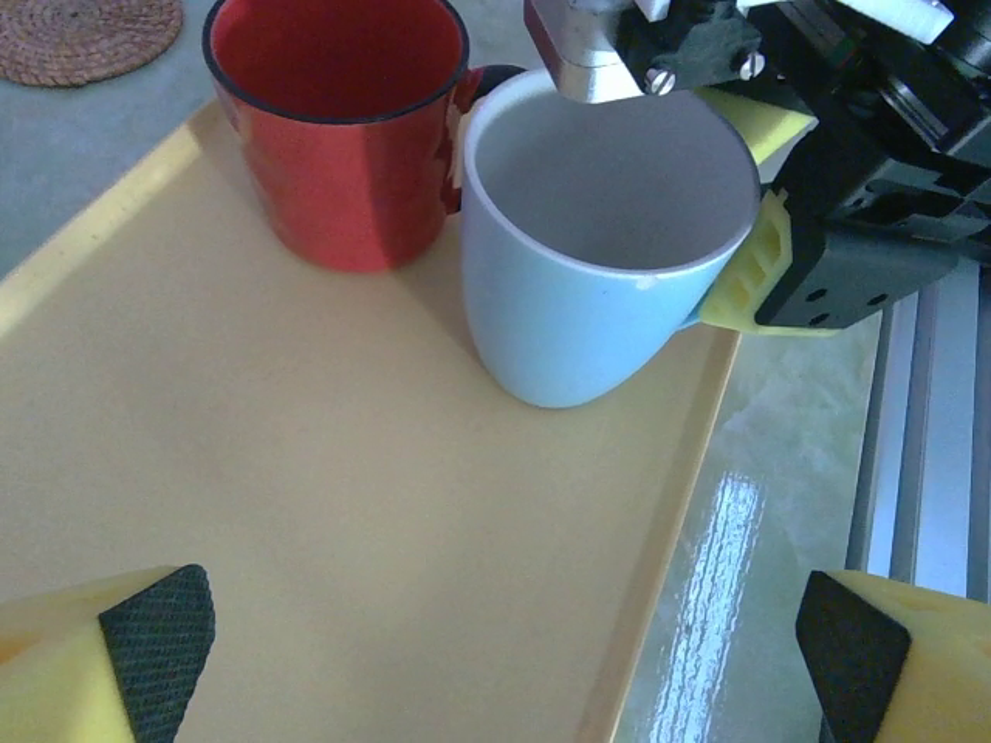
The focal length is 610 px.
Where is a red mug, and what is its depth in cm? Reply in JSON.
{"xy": [346, 93], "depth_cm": 26.9}
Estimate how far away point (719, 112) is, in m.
0.183
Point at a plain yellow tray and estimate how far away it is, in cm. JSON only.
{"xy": [435, 556], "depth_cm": 21.3}
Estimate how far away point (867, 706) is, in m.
0.081
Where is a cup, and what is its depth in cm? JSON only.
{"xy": [610, 209], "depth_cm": 21.3}
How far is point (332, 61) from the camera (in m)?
0.256
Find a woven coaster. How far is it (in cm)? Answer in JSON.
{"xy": [56, 42], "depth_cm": 30.8}
